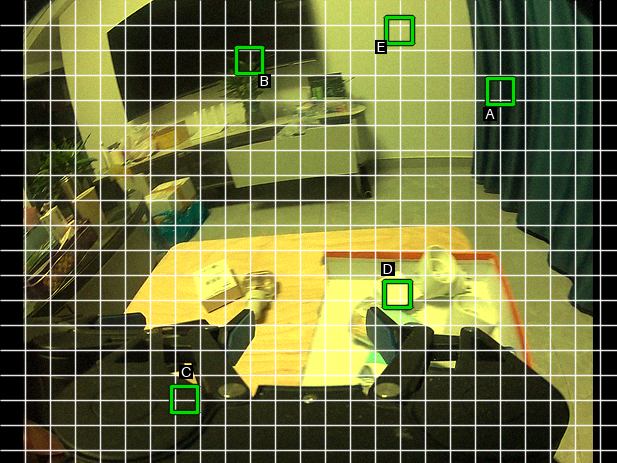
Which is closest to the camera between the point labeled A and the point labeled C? the point labeled C
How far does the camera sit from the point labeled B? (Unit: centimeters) 110.9 centimeters
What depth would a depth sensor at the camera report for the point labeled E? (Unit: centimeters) 101.0 centimeters
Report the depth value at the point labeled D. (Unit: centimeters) 29.0 centimeters
